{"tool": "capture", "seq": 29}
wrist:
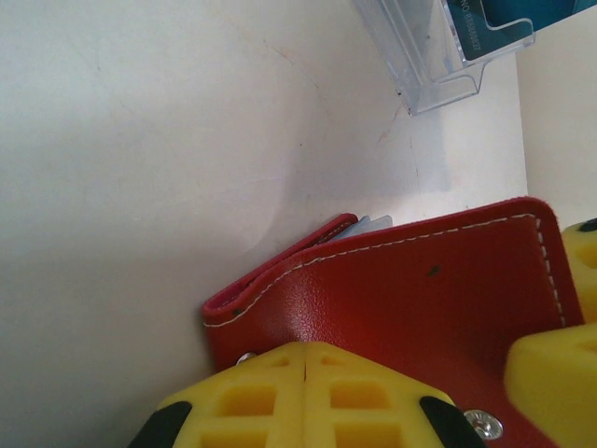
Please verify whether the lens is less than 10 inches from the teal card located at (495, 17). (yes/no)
yes
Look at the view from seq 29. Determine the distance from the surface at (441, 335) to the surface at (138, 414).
The distance is about 2.6 inches.
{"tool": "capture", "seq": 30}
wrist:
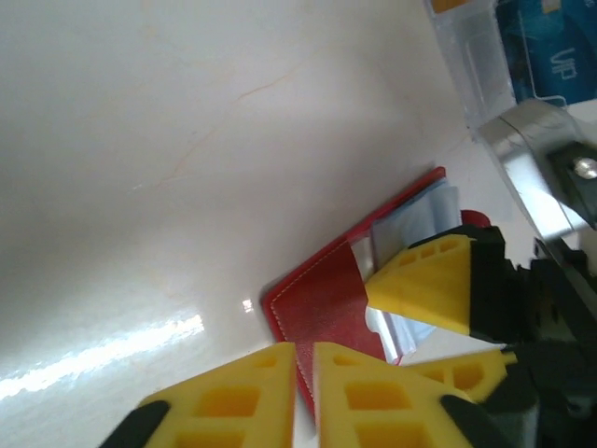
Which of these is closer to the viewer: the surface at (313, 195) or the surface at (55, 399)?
The surface at (55, 399) is the nearer one.
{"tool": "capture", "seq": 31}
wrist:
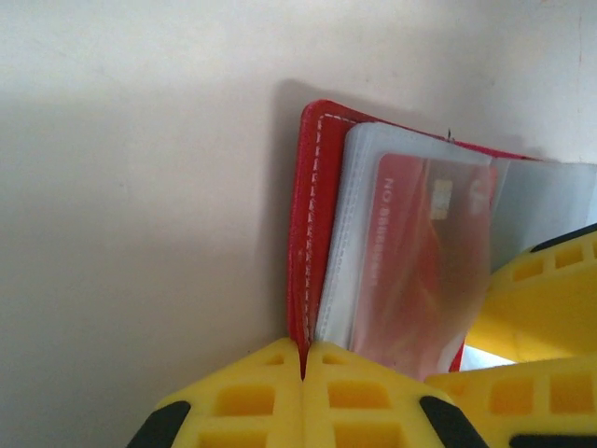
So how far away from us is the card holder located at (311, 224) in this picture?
About 3.3 inches.
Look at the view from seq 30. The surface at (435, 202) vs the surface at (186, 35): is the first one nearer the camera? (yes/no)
no
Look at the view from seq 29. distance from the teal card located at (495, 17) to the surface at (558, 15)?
Approximately 0.9 inches.
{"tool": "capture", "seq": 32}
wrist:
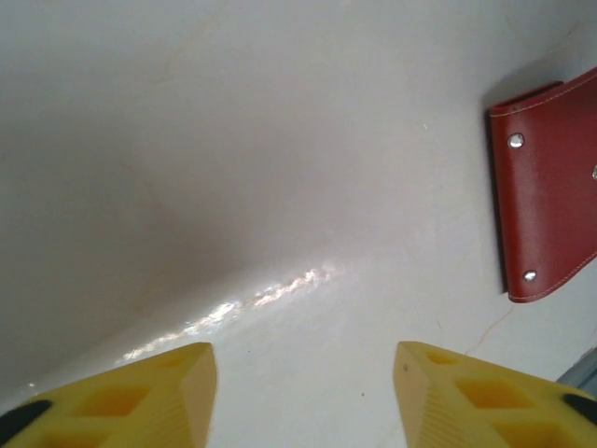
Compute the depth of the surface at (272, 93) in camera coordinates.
Estimated at 4.6 inches.
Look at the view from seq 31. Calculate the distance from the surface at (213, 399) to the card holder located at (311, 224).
I'd say 1.6 inches.
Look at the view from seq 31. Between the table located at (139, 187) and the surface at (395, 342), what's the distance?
3.1 inches
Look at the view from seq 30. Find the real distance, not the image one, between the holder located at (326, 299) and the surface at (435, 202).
4.3 inches
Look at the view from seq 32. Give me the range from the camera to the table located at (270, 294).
The depth is 5.0 inches.
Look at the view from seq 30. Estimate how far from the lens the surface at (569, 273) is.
The camera is 5.8 inches from the surface at (569, 273).
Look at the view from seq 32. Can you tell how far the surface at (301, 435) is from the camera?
Close to 5.7 inches.
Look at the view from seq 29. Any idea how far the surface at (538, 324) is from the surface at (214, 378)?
Best guess: 2.6 inches.
